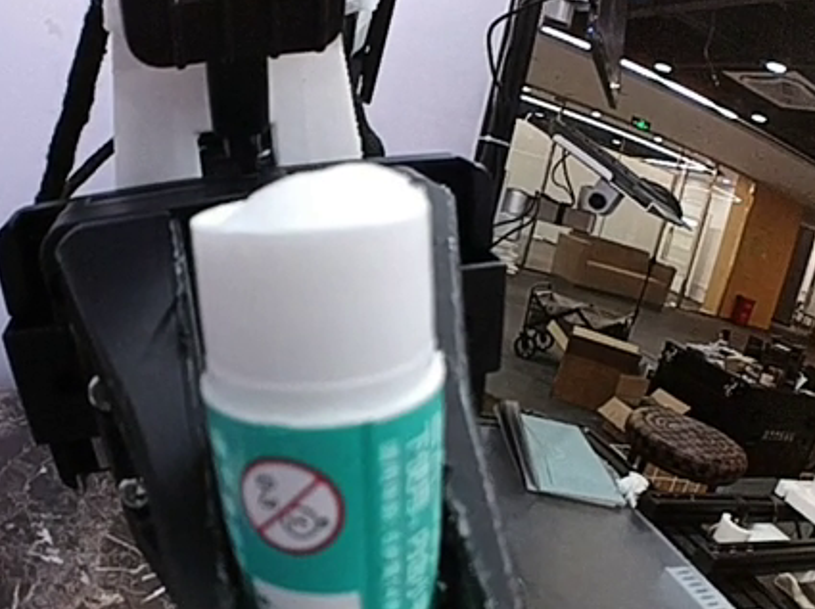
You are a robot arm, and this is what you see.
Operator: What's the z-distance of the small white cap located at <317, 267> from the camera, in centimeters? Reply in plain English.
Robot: It's 5.1 cm away.
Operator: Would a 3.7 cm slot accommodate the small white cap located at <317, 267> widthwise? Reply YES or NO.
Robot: YES
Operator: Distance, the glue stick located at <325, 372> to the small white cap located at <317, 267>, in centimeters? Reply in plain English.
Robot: Close to 0.9 cm.
